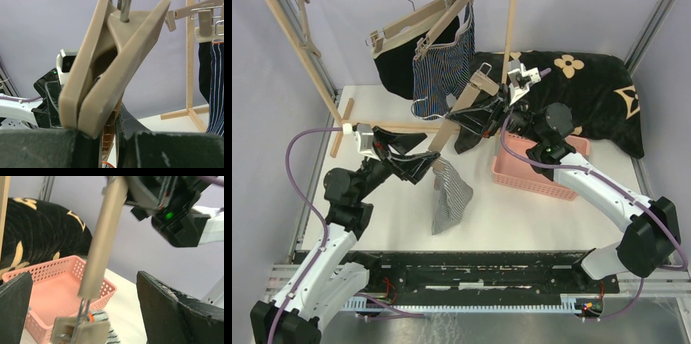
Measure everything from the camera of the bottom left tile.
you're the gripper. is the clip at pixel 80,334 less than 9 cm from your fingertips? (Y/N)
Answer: Y.
